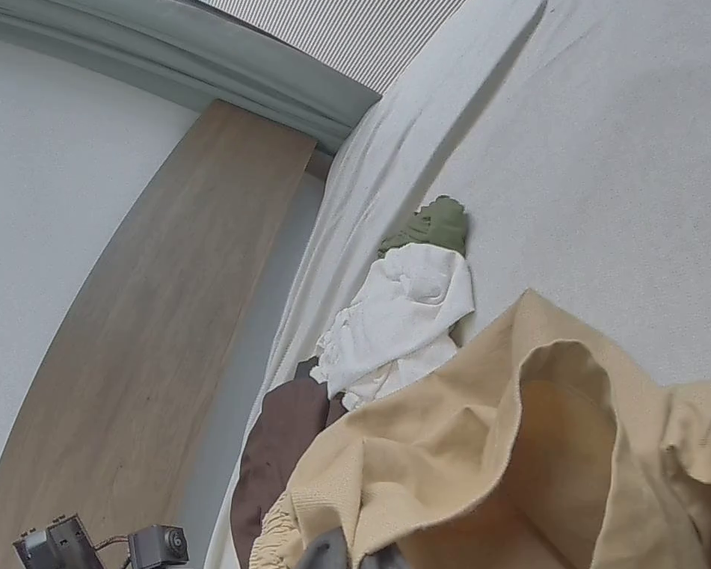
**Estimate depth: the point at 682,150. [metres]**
0.193m.

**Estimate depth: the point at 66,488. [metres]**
0.590m.

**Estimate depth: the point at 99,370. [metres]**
0.730m.

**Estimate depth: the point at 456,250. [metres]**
0.373m.

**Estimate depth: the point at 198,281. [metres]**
0.927m.

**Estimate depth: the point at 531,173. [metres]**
0.327m.

